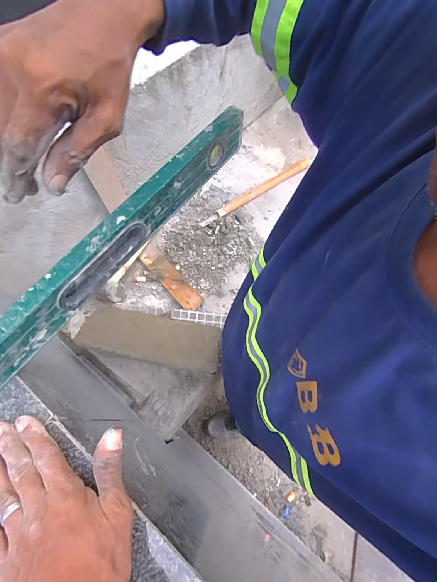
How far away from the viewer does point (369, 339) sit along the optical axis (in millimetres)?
192

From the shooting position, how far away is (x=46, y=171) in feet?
0.690

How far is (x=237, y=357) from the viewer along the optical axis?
1.663ft

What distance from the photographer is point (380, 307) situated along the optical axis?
18.4cm

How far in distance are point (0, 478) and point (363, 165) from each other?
39.6 centimetres

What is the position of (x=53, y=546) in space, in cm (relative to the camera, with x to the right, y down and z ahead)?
(-12.0, 18.7, 21.9)

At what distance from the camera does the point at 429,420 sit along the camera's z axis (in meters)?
0.164

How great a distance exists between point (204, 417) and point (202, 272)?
0.809 metres

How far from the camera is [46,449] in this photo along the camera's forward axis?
0.883 ft

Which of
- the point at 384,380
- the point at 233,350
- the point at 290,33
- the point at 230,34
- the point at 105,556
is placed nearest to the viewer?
the point at 384,380

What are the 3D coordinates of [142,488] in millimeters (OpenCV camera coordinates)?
(-82, 212, 322)

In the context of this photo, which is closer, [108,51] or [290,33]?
[108,51]

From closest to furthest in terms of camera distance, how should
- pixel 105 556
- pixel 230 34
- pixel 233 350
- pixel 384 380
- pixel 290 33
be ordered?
1. pixel 384 380
2. pixel 105 556
3. pixel 290 33
4. pixel 230 34
5. pixel 233 350

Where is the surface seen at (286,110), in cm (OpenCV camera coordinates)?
(27.4, -73.0, 120.6)

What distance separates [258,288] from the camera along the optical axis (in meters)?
0.386

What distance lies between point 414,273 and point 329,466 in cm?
17.2

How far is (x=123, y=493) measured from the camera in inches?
9.87

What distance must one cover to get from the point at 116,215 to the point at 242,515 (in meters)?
1.325

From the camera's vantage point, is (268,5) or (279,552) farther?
(279,552)

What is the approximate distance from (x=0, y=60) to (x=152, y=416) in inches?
26.66

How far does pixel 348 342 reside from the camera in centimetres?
20.5

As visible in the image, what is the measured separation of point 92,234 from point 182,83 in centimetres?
61.4
